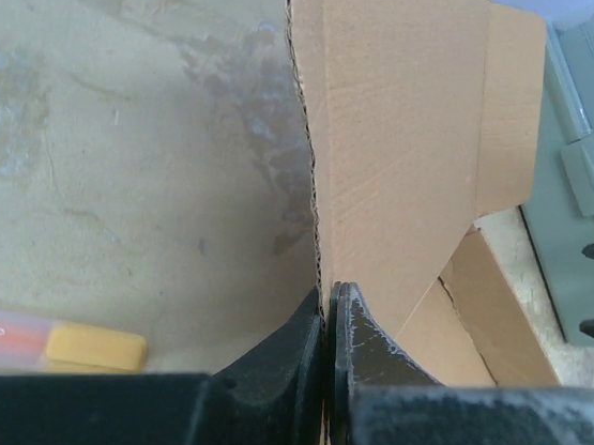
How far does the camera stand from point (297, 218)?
35.1 centimetres

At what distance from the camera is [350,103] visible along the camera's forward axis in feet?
0.505

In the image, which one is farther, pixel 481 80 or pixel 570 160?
pixel 570 160

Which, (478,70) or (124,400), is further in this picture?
(478,70)

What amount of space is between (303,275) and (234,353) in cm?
7.7

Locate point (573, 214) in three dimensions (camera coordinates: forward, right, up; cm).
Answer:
(51.6, 33.5, 0.9)

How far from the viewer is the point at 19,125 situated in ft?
0.848

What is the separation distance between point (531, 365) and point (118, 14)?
0.422 metres

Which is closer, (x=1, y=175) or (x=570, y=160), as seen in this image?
(x=1, y=175)

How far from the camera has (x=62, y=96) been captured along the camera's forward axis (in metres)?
0.276

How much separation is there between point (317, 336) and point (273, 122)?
0.283 m

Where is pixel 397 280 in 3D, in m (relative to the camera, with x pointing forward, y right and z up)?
(0.219, 0.049, -0.028)

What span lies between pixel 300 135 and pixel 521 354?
272 mm

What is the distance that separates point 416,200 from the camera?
0.748ft

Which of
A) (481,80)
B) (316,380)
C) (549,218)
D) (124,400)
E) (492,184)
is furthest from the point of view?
(549,218)

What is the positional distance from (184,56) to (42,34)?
8.5 centimetres

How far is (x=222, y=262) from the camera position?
30.4cm

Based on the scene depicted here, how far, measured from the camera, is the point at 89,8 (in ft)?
0.990

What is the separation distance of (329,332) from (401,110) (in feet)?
0.365

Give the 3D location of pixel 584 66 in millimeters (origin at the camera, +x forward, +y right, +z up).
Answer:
(507, 347, 189)

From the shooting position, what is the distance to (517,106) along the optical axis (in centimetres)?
34.6

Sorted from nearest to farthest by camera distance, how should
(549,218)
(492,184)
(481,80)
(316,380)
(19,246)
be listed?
1. (316,380)
2. (19,246)
3. (481,80)
4. (492,184)
5. (549,218)

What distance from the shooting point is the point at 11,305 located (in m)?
0.233
